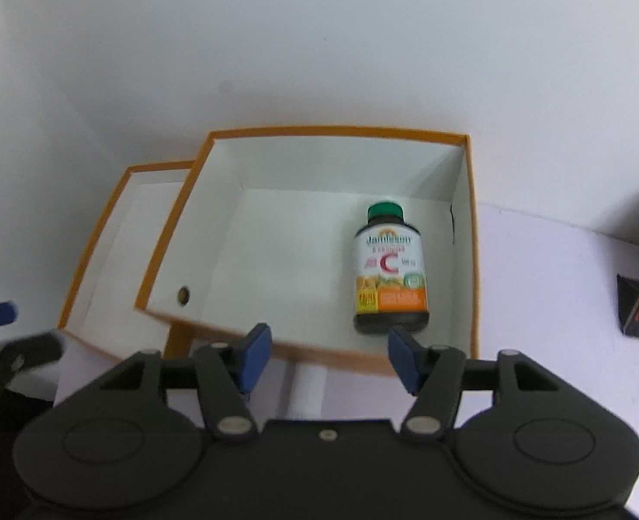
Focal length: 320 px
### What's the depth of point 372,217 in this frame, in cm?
34.9

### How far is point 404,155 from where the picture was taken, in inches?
12.6

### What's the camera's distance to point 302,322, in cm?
35.8

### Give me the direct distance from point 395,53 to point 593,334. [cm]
38.2

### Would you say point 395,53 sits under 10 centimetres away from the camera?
no

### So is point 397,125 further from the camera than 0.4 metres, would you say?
no

